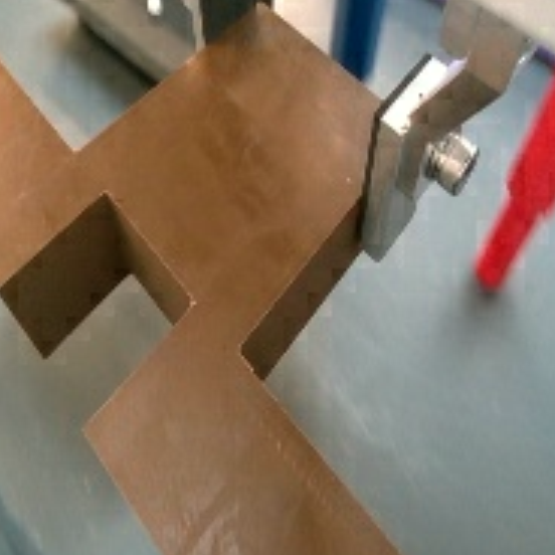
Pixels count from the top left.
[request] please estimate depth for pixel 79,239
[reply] 5 inches.
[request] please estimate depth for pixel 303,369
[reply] 8 inches.
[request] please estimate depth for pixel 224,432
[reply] 4 inches.
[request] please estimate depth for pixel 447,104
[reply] 4 inches.
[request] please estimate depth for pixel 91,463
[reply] 7 inches.
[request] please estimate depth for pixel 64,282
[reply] 5 inches.
